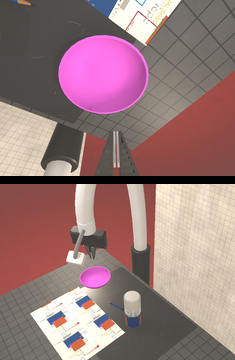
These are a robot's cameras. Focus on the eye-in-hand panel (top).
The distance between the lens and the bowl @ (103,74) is 20.4 centimeters.
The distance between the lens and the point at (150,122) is 28.3 centimeters.
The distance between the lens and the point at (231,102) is 141.1 centimeters.
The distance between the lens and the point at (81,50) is 17.1 centimeters.
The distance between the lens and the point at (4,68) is 19.1 centimeters.
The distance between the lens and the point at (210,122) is 157.8 centimeters.
